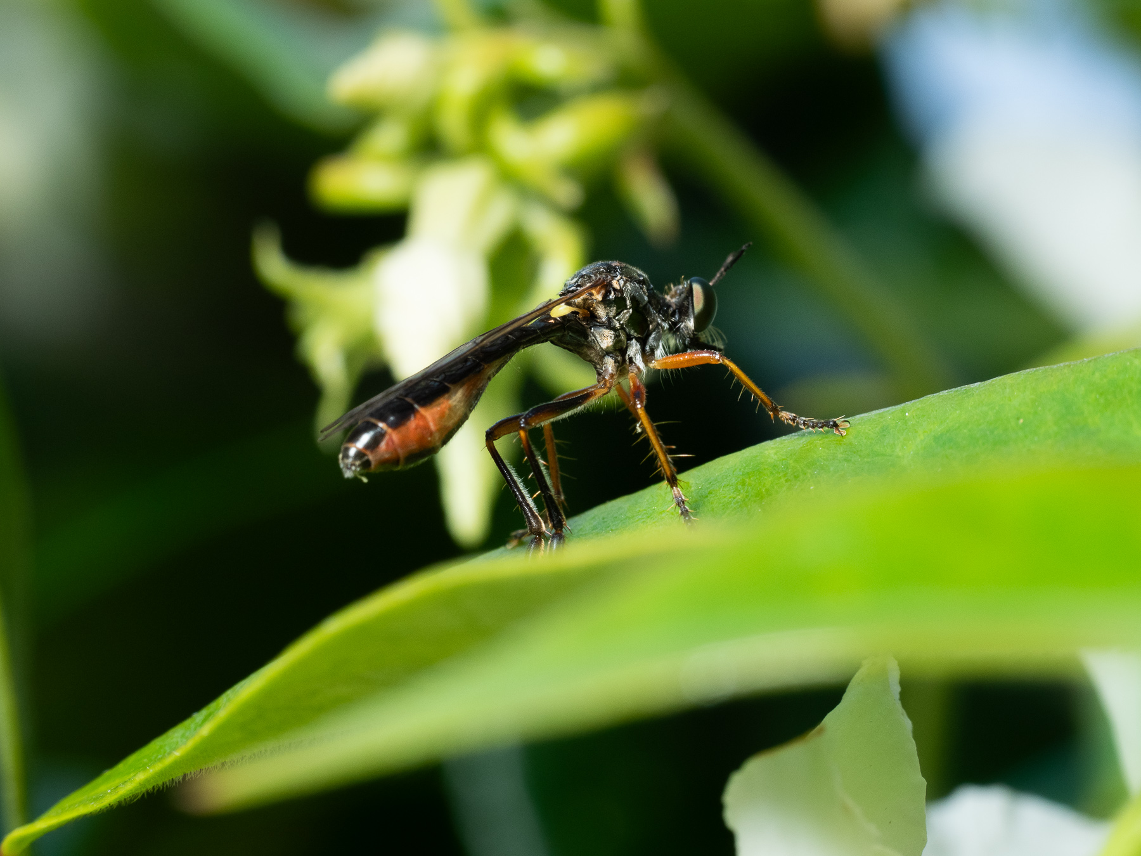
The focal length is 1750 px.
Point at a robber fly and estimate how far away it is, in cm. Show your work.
Location: (577, 326)
Opposite edges: (340, 454), (705, 331)
Size in the image = sqrt((705 - 340)**2 + (454 - 331)**2) = 385 px
Actual size ~ 1.2 cm
Distance = focal length * actual size / size in the image = 1750 * 1.2 / 385 = 5.5 cm
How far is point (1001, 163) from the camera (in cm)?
7.0
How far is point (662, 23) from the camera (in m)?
0.07
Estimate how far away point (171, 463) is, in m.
0.06
